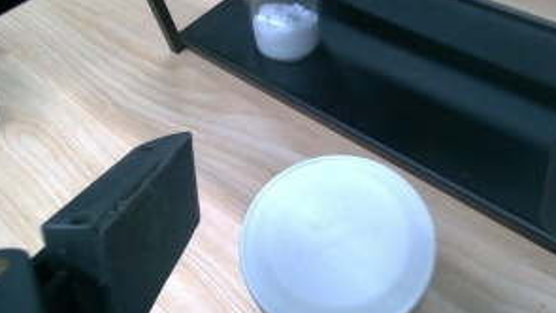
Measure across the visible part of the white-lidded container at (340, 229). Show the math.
Actual size ≈ 5.3 cm
Edges: (242, 249), (434, 249)
Size in pixels = 434 - 242 = 192 px
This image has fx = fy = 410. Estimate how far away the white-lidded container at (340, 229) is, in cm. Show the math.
Distance from the camera = focal length · actual size / size in pixels = 410 · 5.3 / 192 = 11.3 cm
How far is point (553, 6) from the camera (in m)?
0.392
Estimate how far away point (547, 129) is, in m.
0.284
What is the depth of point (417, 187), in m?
0.273
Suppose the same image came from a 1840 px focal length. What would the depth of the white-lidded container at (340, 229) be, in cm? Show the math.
Distance from the camera = focal length · actual size / size in pixels = 1840 · 5.3 / 192 = 50.8 cm
